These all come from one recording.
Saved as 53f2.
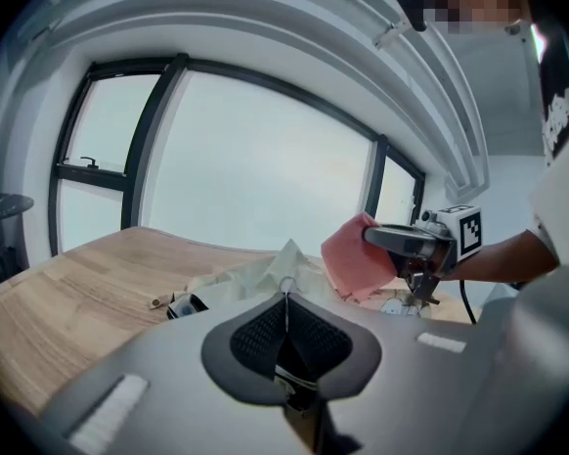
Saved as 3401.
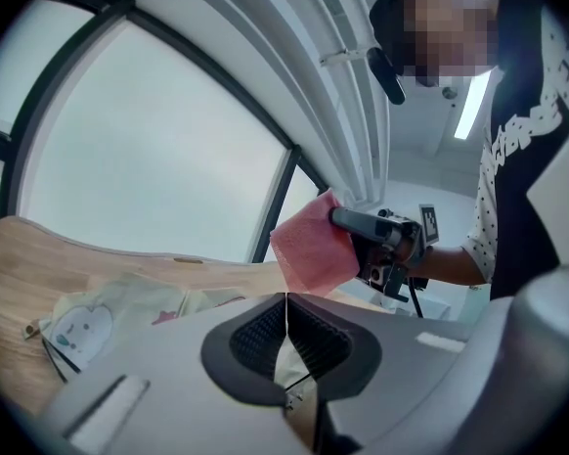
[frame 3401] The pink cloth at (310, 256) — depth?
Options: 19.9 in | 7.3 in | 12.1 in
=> 7.3 in
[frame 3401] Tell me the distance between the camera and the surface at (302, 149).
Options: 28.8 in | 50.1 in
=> 50.1 in
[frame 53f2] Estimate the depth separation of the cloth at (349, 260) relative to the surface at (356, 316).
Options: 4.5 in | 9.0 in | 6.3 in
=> 6.3 in
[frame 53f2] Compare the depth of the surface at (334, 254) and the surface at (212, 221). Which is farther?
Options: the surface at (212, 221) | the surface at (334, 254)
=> the surface at (212, 221)
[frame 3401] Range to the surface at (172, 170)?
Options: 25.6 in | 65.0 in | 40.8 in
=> 25.6 in
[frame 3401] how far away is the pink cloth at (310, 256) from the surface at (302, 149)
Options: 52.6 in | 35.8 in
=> 52.6 in
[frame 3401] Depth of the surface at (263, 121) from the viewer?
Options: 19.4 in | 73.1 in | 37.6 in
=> 37.6 in
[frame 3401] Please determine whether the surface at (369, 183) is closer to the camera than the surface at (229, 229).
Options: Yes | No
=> No
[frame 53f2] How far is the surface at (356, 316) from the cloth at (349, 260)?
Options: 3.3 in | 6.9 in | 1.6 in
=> 6.9 in
